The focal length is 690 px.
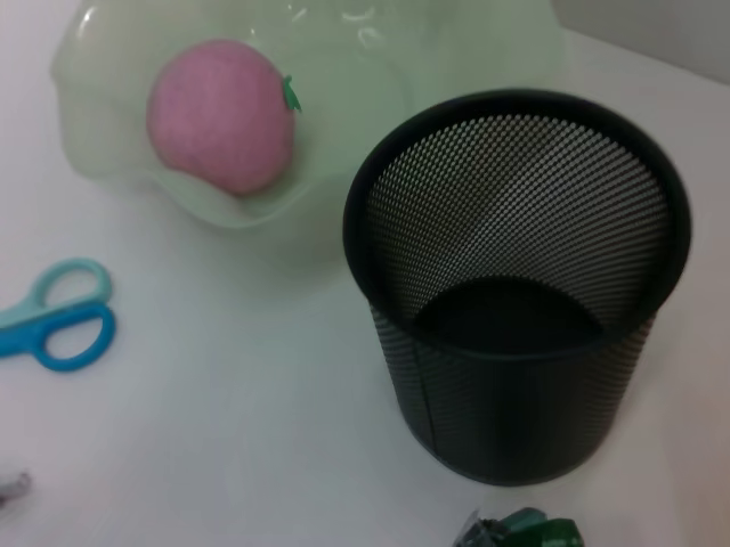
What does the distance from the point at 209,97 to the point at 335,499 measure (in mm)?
159

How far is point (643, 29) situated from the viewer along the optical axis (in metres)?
0.329

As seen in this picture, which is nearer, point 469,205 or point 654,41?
point 469,205

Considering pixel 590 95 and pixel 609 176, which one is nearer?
pixel 609 176

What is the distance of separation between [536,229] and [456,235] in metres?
0.027

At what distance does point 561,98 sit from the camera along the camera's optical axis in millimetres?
189

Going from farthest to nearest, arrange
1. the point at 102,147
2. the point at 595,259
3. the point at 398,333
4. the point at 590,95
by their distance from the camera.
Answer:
1. the point at 590,95
2. the point at 102,147
3. the point at 595,259
4. the point at 398,333

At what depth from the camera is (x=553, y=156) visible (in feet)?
0.669

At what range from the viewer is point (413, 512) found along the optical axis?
234mm

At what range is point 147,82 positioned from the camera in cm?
32.8

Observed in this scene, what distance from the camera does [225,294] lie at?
0.293m

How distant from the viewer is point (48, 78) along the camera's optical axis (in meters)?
0.390

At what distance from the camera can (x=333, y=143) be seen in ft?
1.079

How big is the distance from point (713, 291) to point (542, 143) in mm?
112

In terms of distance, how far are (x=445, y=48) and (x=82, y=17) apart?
170 mm

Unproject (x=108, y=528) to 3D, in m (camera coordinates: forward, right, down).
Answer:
(0.245, -0.093, 0.089)

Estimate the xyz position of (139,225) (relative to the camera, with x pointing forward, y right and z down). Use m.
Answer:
(0.321, -0.108, -0.023)

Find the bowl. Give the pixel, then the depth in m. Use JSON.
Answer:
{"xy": [343, 67], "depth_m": 0.354}
